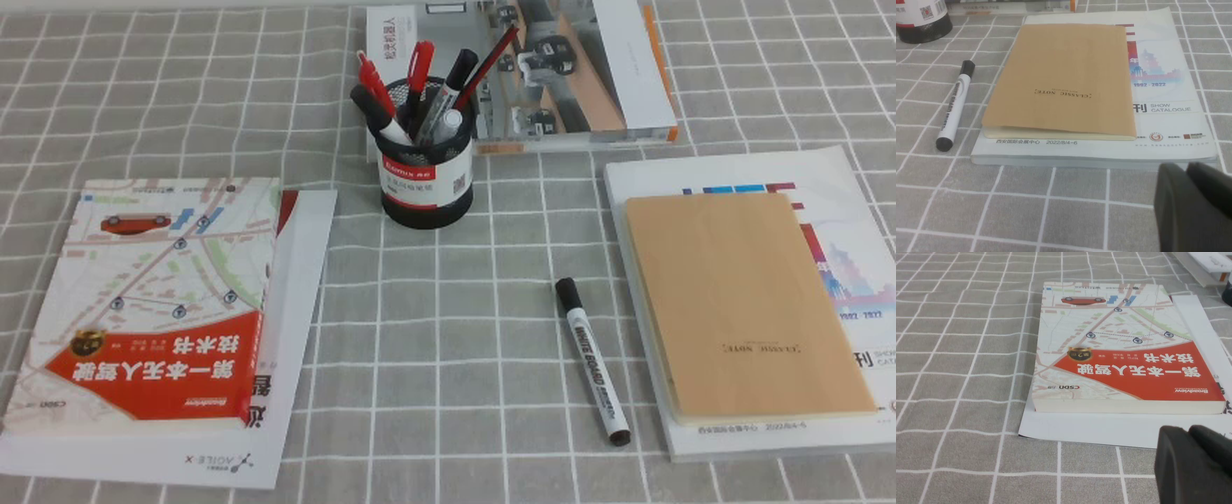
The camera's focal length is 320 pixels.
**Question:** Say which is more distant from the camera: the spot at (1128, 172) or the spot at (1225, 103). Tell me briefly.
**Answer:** Farther: the spot at (1225, 103)

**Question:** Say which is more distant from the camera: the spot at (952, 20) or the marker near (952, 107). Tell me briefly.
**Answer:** Farther: the spot at (952, 20)

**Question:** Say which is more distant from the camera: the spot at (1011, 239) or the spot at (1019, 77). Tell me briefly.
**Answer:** Farther: the spot at (1019, 77)

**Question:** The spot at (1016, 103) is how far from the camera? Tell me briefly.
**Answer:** Depth: 31.4 centimetres.

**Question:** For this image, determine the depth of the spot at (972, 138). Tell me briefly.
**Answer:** Its depth is about 32.3 centimetres.

